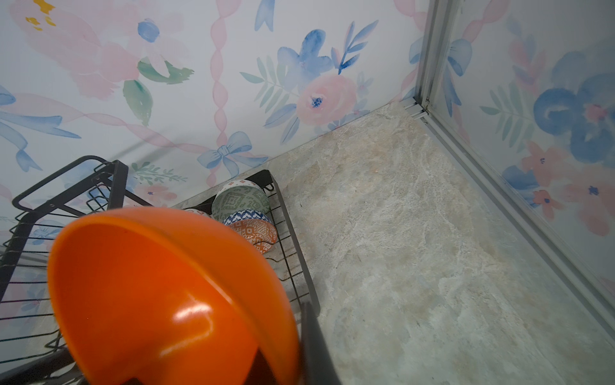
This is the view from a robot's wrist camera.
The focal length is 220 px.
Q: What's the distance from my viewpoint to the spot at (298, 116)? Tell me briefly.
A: Measured from the camera, the spot at (298, 116) is 52.0 centimetres away.
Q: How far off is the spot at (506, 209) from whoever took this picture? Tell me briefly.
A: From the viewpoint of this photo, the spot at (506, 209) is 37.0 centimetres away.
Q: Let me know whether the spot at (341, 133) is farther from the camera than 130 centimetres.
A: No.
